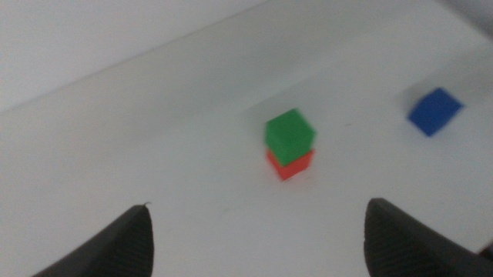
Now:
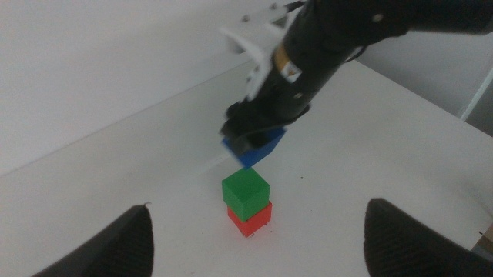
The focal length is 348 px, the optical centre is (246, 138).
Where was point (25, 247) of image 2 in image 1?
[66, 166]
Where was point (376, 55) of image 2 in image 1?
out of view
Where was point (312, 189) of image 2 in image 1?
[357, 139]
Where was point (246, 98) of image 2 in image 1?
moved
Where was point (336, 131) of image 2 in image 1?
[392, 79]
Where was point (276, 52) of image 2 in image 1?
moved
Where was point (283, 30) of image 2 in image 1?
moved
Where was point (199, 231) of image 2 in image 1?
[235, 170]
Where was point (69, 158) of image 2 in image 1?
[110, 81]
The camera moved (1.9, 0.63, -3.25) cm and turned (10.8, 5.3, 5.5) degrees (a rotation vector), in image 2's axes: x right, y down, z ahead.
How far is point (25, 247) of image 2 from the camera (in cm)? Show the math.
In image 1: (66, 166)
Lens distortion: small
Corrected for the turn = (66, 166) rotated by (-10.8, -5.3, -5.5) degrees = (22, 258)
Disparity in y = 258 - 247 = 11 px
Pixels from centre = 258 - 138 = 120 px
Depth = (focal length * move down - pixels from centre * move ahead) / disparity = (348 * 0.63 - 120 * (-3.25)) / 11 = (219.24 - (-390)) / 11 = 609.24 / 11 = 55.4 cm
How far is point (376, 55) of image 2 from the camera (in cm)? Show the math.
In image 1: out of view, so can't triangulate
Depth by eye ~ 99.1 cm
